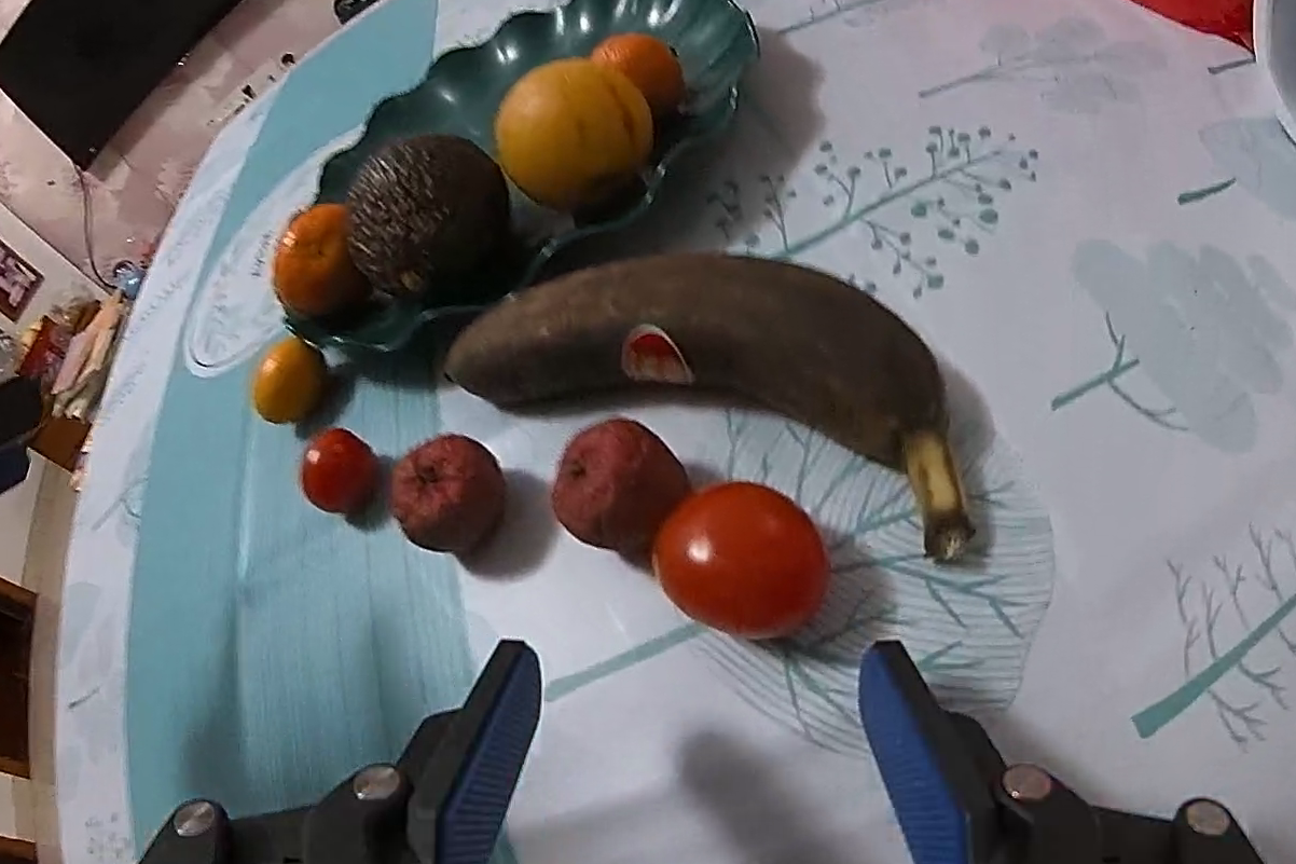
grip width for the red tomato near (741, 558): 3.6 cm
the brown banana near (789, 339)/the orange near (645, 62) farther from lens: the orange
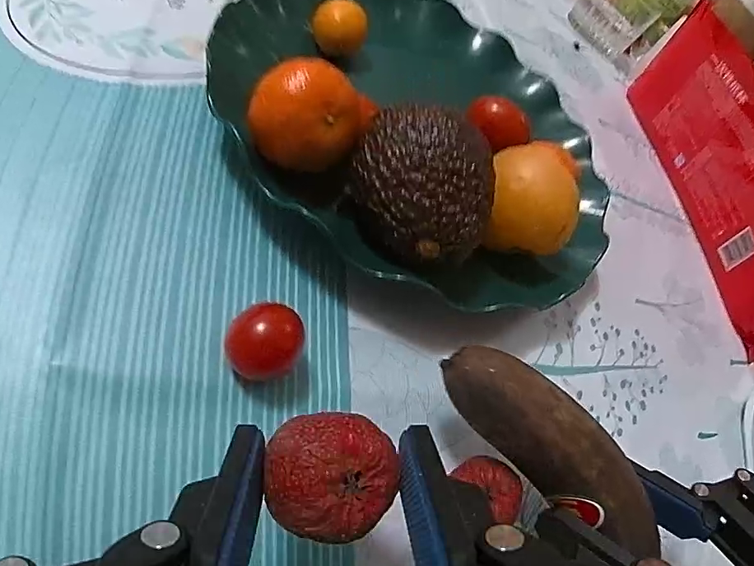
grip width for the avocado near (420, 180): 5.8 cm
the bigger orange near (306, 103)/the wrinkled red lychee near (333, 467) farther from lens: the bigger orange
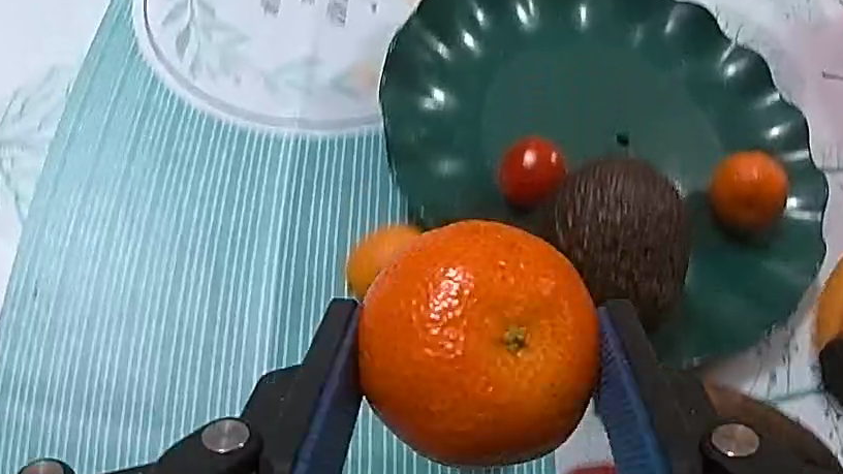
grip width for the tangerine near (476, 326): 4.2 cm
the dark green plate near (580, 57)/the dark avocado near (615, 220) farther from lens: the dark green plate
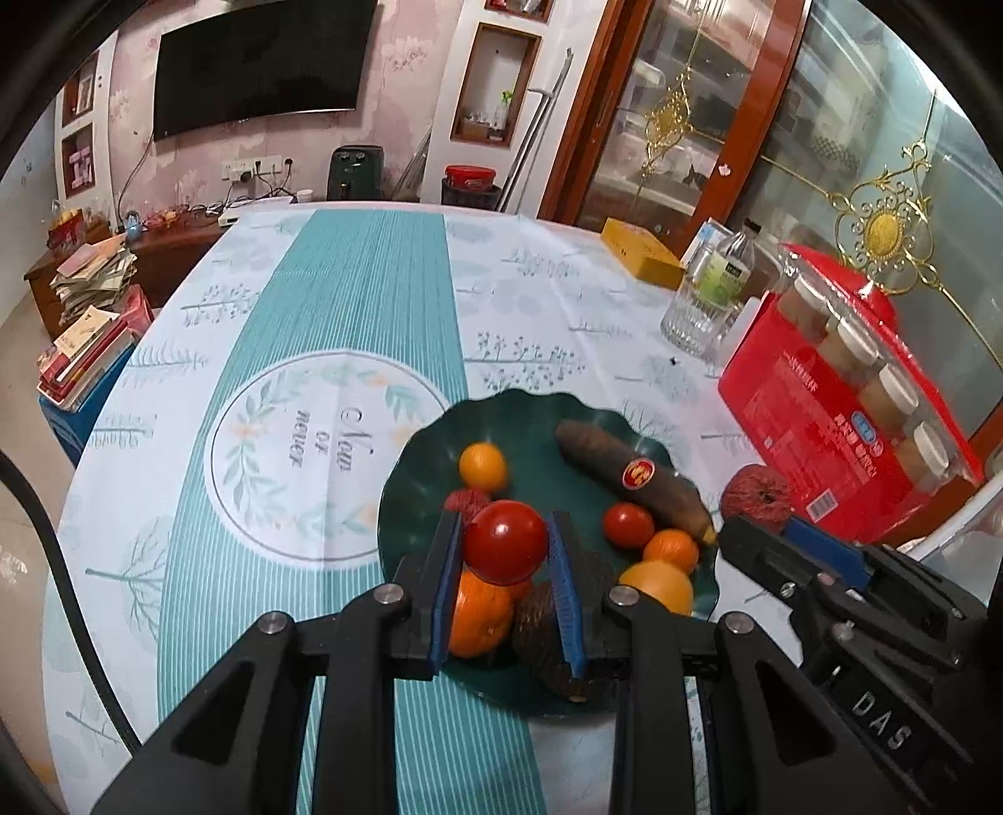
grip width for the tomato near (506, 536): 2.5 cm
the bigger orange near (486, 609)/the tomato near (506, 536) farther from lens: the bigger orange
